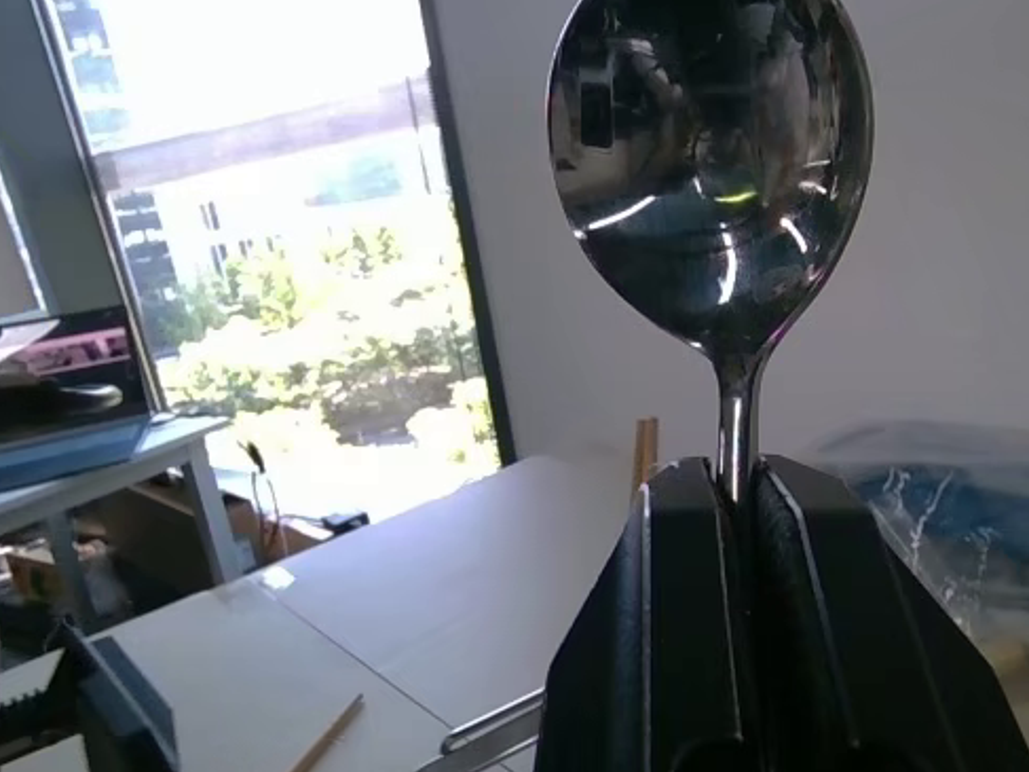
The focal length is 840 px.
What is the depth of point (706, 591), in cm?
6.9
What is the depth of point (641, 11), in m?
0.106
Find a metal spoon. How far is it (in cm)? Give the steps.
Pixel: (711, 102)
Opposite edges: (602, 274), (869, 119)
Size in the image = √((869 − 602)² + (274 − 119)²) = 309 px
Physical size ≈ 4.0 cm
Depth = focal length × physical size ÷ size in the image = 840 × 4.0 ÷ 309 = 10.9 cm
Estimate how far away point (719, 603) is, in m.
0.068
